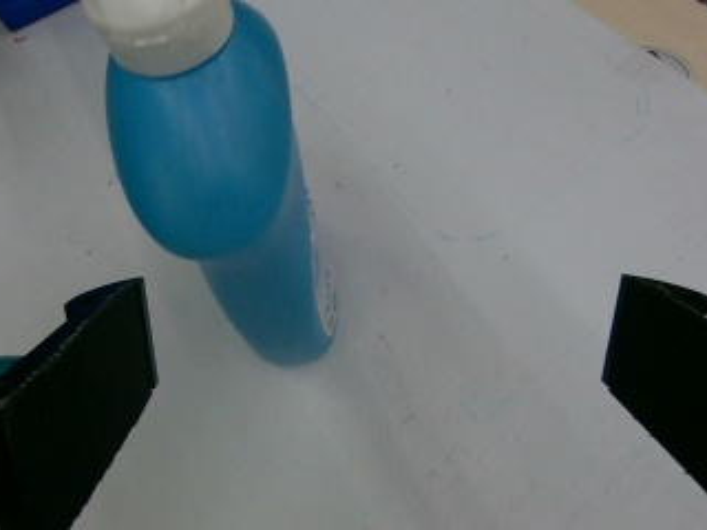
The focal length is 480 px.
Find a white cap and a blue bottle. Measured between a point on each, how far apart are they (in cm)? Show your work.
White cap: pixel (162, 34), depth ≈ 10.7 cm
Blue bottle: pixel (197, 104), depth ≈ 11.9 cm
Difference in the image plane ≈ 1.3 cm
Depth difference = 11.9 − 10.7 = 1.2 cm
Total distance = √(difference in the image plane² + depth difference²) = √(1.3² + 1.2²) = 1.8 cm
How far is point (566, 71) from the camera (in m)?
0.326
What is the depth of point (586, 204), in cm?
28.3
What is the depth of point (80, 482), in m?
0.073
